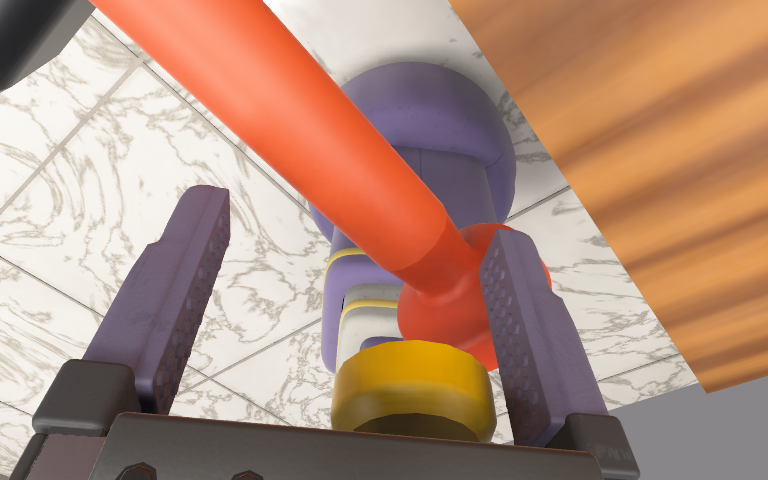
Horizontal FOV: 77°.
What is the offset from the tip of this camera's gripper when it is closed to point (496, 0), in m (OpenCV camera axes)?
(0.048, -0.087, 0.051)

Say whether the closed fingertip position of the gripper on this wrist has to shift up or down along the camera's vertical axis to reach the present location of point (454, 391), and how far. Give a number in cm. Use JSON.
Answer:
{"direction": "down", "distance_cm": 3.1}

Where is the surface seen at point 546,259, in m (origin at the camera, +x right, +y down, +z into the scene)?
(0.432, 0.052, 1.292)

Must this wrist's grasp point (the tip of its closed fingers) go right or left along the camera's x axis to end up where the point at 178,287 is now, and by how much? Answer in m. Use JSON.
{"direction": "left", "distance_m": 0.034}

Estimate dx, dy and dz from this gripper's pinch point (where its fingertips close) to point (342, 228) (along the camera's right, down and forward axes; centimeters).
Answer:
(-0.6, -0.1, 0.8)

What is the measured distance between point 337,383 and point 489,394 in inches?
1.28

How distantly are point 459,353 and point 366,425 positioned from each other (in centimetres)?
2.4

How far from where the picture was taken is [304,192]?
13.0 centimetres

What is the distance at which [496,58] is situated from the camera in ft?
0.641

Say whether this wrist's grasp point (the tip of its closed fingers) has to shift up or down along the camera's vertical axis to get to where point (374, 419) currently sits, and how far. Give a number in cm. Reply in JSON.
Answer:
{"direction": "down", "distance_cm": 3.7}

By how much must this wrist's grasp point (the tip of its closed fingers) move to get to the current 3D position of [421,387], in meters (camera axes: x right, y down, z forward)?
(0.013, 0.030, -0.037)

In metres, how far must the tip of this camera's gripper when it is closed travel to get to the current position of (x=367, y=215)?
0.005

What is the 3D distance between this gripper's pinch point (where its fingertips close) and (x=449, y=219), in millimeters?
32

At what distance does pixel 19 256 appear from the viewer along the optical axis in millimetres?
1352

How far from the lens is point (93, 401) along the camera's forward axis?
0.072 meters

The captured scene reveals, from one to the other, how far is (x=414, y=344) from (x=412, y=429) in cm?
1.7

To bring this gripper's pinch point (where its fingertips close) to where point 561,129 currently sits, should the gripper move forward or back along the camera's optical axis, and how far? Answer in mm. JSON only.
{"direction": "forward", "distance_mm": 85}

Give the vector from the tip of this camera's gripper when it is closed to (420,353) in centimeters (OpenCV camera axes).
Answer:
(1.3, 2.5, -3.2)

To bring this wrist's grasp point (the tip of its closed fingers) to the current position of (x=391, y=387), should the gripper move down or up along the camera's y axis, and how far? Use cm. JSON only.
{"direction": "down", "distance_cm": 3.0}

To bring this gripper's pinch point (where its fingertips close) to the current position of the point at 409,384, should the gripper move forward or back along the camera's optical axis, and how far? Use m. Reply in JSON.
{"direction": "back", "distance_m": 0.037}
